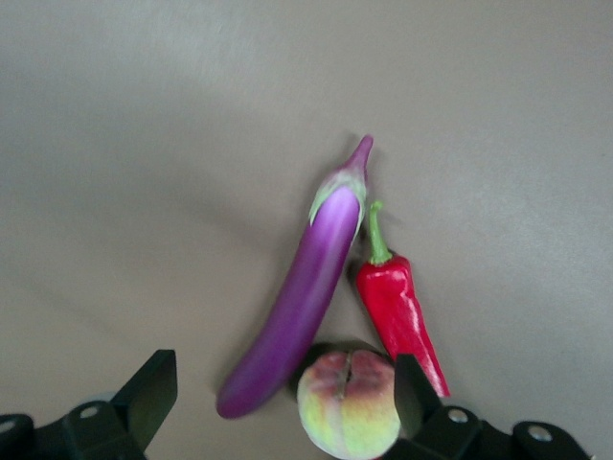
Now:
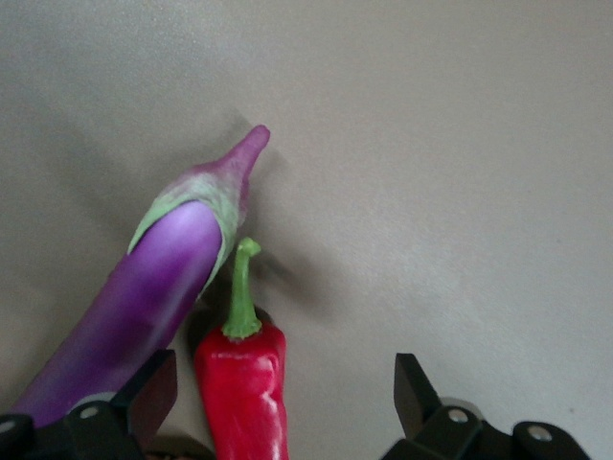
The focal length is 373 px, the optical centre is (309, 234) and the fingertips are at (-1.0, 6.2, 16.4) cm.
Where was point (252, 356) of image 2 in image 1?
[390, 271]
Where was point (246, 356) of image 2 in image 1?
[387, 272]
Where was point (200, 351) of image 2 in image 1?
[359, 275]
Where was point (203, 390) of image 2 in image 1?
[365, 299]
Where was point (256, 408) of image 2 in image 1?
[400, 303]
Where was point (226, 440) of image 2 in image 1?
[385, 326]
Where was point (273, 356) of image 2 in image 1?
[404, 269]
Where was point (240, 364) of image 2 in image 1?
[385, 277]
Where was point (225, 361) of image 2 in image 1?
[376, 278]
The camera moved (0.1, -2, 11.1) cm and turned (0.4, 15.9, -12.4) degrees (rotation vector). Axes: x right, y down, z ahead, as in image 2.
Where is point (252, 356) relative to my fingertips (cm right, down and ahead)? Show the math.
Same point in image 1: (390, 271)
Lens distortion: small
With the camera's turn undone = (390, 271) rotated by (-0.4, -15.9, 12.4) degrees = (276, 278)
Disparity in y = 278 - 356 = -78 px
Pixels from centre = 278 - 234 = 44 px
Depth = (focal length * move down - pixels from centre * move ahead) / disparity = (373 * (-2) - 44 * 11.1) / (-78) = (-746 - 488.4) / (-78) = -1234.4 / (-78) = 15.8 cm
Right of the camera = (x - centre x) * depth / focal length = (252 - 309) * 15.8 / 373 = -2.4 cm
Down from the camera = (y - centre y) * depth / focal length = (356 - 234) * 15.8 / 373 = 5.2 cm
From the fingertips = (right, down, depth) - fingertips = (-2.4, 5.2, 15.8) - (-1.0, 6.2, 16.4) = (-1.4, -1.0, -0.6) cm
Between the fingers? maybe
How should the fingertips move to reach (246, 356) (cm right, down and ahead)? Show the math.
Same point in image 1: (387, 272)
Lens distortion: small
With the camera's turn undone = (387, 272) rotated by (-0.4, -15.9, 12.4) degrees = (273, 279)
Disparity in y = 279 - 356 = -77 px
Pixels from centre = 279 - 234 = 45 px
Depth = (focal length * move down - pixels from centre * move ahead) / disparity = (373 * (-2) - 45 * 11.1) / (-77) = (-746 - 499.5) / (-77) = -1245.5 / (-77) = 16.2 cm
Right of the camera = (x - centre x) * depth / focal length = (246 - 309) * 16.2 / 373 = -2.7 cm
Down from the camera = (y - centre y) * depth / focal length = (356 - 234) * 16.2 / 373 = 5.3 cm
From the fingertips = (right, down, depth) - fingertips = (-2.7, 5.3, 16.2) - (-1.0, 6.2, 16.4) = (-1.7, -0.9, -0.2) cm
Between the fingers? yes
